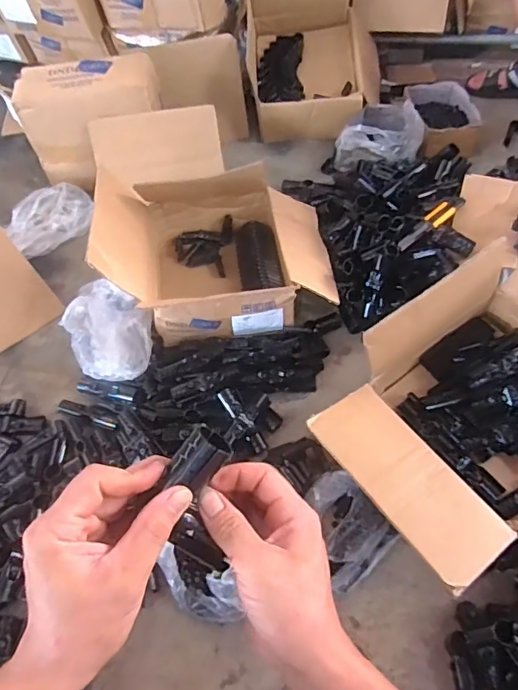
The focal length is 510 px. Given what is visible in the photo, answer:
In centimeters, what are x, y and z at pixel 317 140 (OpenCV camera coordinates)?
(16.4, -56.9, 143.3)

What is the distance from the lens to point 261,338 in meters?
1.019

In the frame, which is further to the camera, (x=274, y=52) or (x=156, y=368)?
(x=274, y=52)

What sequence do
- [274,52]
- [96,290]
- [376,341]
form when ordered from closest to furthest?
[376,341] < [96,290] < [274,52]

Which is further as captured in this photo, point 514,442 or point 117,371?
point 117,371

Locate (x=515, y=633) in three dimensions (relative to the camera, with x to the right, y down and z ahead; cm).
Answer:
(34.2, 38.5, 68.6)

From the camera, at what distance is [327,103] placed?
1.323 m

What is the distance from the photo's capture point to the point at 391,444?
2.532 feet

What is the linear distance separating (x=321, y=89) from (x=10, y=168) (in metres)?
0.863

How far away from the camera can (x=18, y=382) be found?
1.061m

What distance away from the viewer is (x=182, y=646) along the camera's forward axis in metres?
0.770

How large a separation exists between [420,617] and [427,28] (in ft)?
5.030

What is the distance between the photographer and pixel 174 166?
1279mm

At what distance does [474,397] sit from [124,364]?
1.986 feet

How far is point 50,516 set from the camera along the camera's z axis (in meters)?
0.317

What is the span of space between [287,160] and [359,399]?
0.823 m

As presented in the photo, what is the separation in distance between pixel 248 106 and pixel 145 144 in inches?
14.41

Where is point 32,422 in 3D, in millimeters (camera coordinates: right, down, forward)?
(-430, 148, 976)

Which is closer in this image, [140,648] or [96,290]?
[140,648]

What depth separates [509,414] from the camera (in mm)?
834

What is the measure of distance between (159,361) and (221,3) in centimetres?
98.2

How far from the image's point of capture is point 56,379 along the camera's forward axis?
1046 mm

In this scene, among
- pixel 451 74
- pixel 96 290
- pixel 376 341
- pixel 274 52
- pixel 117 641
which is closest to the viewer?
pixel 117 641
